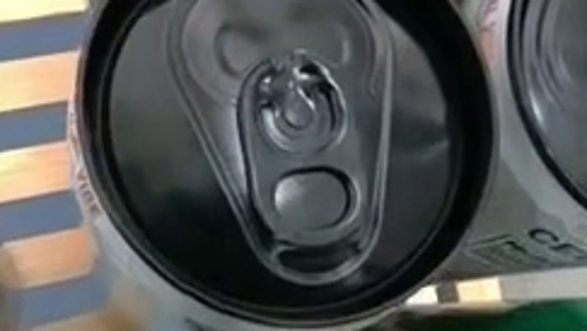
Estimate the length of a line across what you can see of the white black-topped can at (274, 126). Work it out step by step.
True span ≈ 5.3 cm
Opposite edges: (71, 126), (491, 126)
Span in pixels = 491 − 71 = 420 px
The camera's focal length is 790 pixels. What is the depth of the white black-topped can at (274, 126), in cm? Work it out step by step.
Distance from the camera = focal length × true span ÷ span in pixels = 790 × 5.3 ÷ 420 = 10.0 cm
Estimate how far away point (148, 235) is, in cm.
9.7
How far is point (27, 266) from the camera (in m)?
0.24
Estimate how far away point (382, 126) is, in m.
0.10
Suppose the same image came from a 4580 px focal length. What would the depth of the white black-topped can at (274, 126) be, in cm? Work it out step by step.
Distance from the camera = focal length × true span ÷ span in pixels = 4580 × 5.3 ÷ 420 = 57.8 cm
